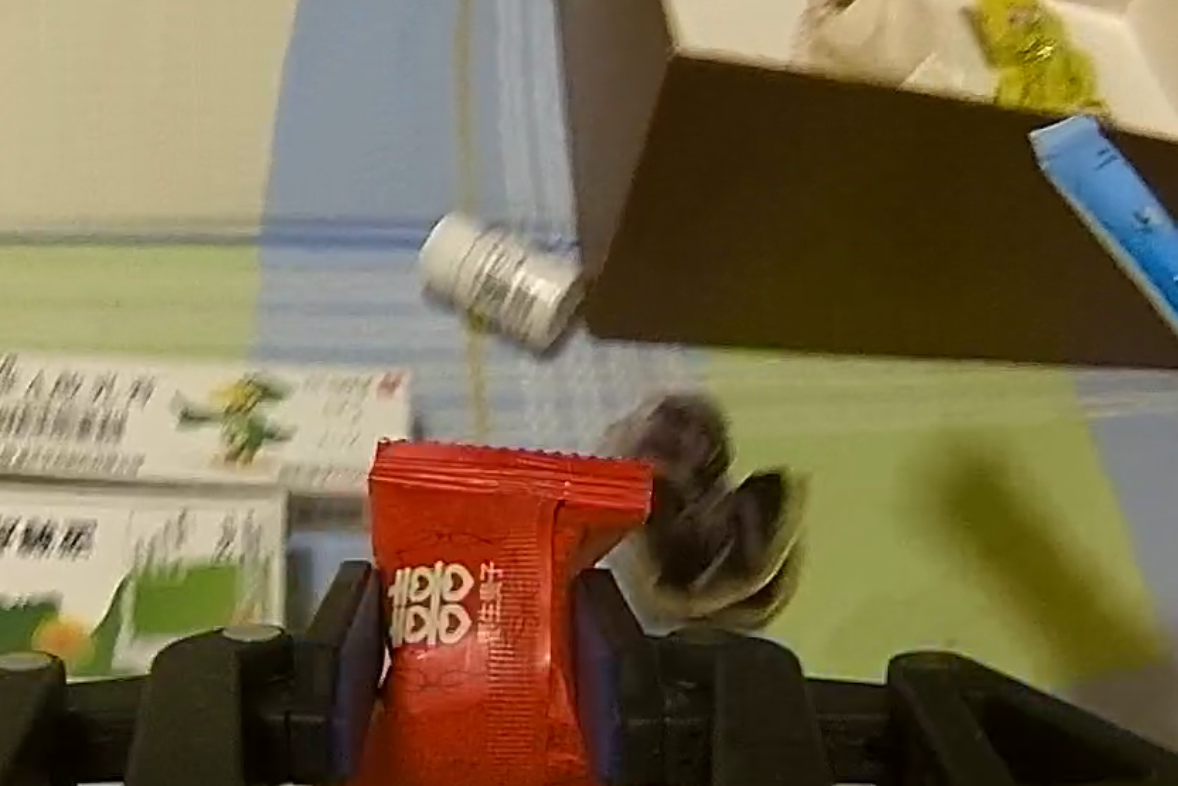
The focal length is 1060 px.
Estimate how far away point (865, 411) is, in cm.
33.6
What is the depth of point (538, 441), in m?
0.317
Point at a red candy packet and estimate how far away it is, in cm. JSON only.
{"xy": [489, 613], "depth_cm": 14.0}
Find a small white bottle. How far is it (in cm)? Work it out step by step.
Location: (503, 283)
Endpoints: (424, 243), (574, 316)
Span in the image = √((574 - 424)² + (316 - 243)²) = 167 px
Physical span ≈ 5.2 cm
Distance = focal length × physical span / span in the image = 1060 × 5.2 / 167 = 33.0 cm
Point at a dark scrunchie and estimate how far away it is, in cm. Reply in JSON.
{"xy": [708, 528], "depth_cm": 26.7}
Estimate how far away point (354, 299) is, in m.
0.340
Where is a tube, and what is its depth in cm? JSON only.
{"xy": [1168, 274], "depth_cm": 17.6}
